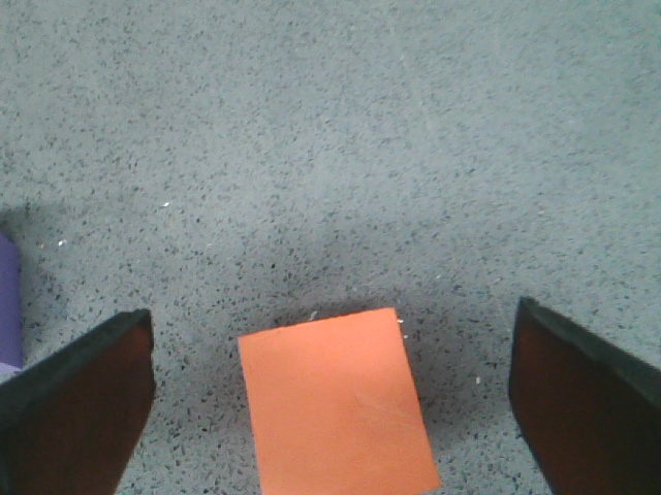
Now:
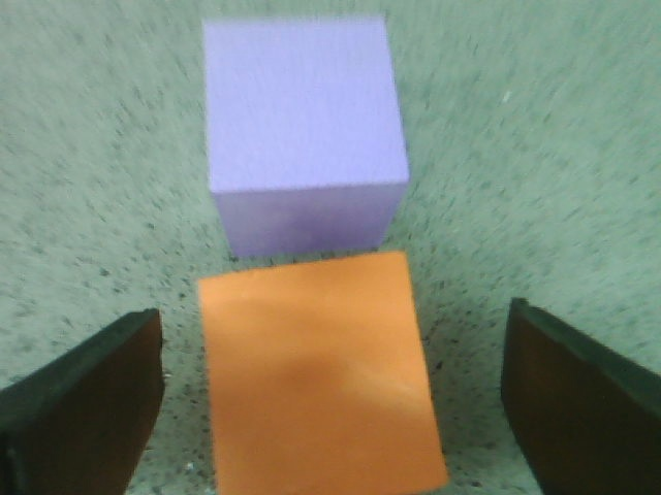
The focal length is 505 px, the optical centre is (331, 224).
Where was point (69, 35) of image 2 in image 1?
out of view
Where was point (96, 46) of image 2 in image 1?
out of view
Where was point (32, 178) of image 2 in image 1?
out of view
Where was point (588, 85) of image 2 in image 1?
[243, 179]
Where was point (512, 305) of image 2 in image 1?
on the gripper
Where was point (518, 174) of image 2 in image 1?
[168, 275]
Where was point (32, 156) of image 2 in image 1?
out of view
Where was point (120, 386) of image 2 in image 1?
on the gripper
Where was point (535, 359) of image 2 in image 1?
on the gripper
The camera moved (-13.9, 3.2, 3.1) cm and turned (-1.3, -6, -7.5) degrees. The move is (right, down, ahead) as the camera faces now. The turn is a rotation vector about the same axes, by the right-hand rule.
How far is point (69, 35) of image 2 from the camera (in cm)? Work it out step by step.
Match in image 1: out of view, so can't triangulate
Estimated depth ≈ 23.7 cm
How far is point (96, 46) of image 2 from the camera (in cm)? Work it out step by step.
Match in image 1: out of view, so can't triangulate
Estimated depth ≈ 23.6 cm
